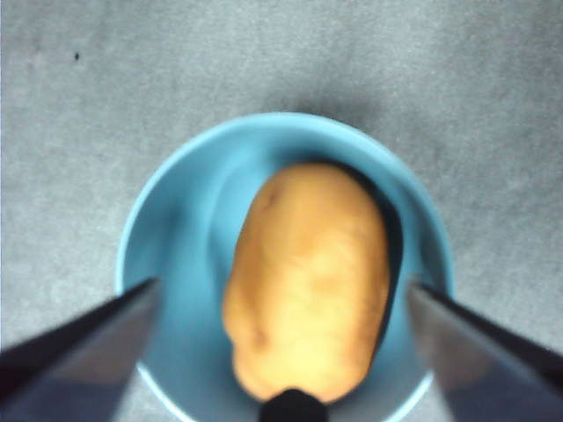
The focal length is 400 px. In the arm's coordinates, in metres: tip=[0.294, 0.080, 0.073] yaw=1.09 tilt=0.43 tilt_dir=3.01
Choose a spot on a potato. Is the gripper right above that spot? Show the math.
Potato: pixel (308, 281)
Spot straight below the gripper: (288, 285)
Gap right in the picture ≈ 0.007 m
Gap up in the picture ≈ 0.002 m
Picture right, in the arm's axes = (cos(yaw), sin(yaw)) = (cos(1.09), sin(1.09)) = (0.462, 0.887)
Picture up, in the arm's axes = (-sin(yaw), cos(yaw)) = (-0.887, 0.462)
Move = gap right × picture right + gap up × picture up = 0.007 × (0.462, 0.887) + 0.002 × (-0.887, 0.462) = (0.001, 0.007) m
New position = tip + move = (0.294, 0.080) + (0.001, 0.007) = (0.295, 0.087) m
Length of the move = √(0.001² + 0.007²) = 0.007 m
Lined up (within 0.02 m)? 0.007 < 0.02, so yes
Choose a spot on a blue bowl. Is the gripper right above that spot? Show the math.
Blue bowl: pixel (176, 264)
Spot straight below the gripper: (288, 285)
Gap right in the picture ≈ -0.056 m
Gap up in the picture ≈ 0.003 m
Picture right, in the arm's axes = (cos(yaw), sin(yaw)) = (cos(1.09), sin(1.09)) = (0.462, 0.887)
Picture up, in the arm's axes = (-sin(yaw), cos(yaw)) = (-0.887, 0.462)
Move = gap right × picture right + gap up × picture up = -0.056 × (0.462, 0.887) + 0.003 × (-0.887, 0.462) = (-0.029, -0.048) m
New position = tip + move = (0.294, 0.080) + (-0.029, -0.048) = (0.265, 0.032) m
Length of the move = √((-0.029)² + (-0.048)²) = 0.056 m
Lined up (within 0.02 m)? 0.056 ≥ 0.02, so no
